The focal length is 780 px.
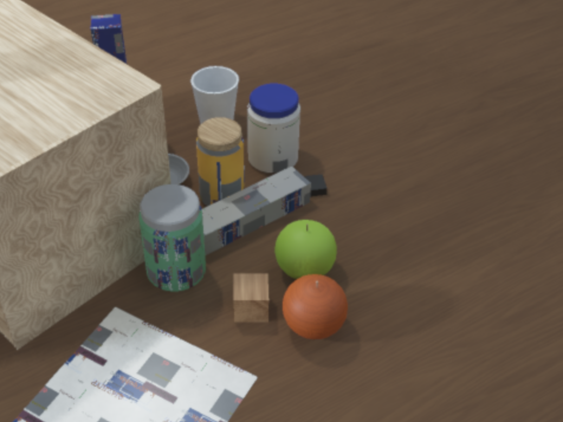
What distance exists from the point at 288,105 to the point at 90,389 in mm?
475

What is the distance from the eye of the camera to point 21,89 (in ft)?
2.944

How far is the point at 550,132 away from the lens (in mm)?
1271

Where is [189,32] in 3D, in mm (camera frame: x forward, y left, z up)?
(1474, 175, 342)

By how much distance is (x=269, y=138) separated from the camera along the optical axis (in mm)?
1133

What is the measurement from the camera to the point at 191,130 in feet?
4.126

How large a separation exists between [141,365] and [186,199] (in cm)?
20.8

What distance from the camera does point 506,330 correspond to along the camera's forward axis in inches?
38.79

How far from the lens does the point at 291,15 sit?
1.523m

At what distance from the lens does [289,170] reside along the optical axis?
1.131 metres

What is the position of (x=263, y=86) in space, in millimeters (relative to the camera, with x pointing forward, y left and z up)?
(1144, 27, 183)

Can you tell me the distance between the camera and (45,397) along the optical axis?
0.896 m

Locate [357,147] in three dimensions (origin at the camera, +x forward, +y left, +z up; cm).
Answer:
(123.6, -12.0, 10.1)

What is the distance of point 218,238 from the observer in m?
1.056
